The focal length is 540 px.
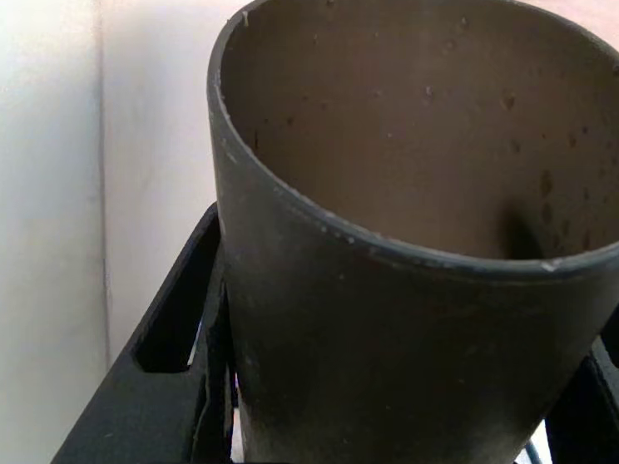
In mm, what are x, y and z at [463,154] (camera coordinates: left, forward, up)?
(-34, 119, 17)

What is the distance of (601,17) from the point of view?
101.3 centimetres

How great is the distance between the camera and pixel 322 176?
12.5 centimetres

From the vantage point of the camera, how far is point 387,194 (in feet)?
0.431

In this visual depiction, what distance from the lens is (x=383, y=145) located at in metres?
0.124

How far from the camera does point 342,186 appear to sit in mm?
129

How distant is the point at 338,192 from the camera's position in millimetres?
129

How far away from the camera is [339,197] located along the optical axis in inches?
5.12

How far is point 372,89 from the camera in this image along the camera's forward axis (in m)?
0.115

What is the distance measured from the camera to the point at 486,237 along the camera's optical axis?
12.4 cm
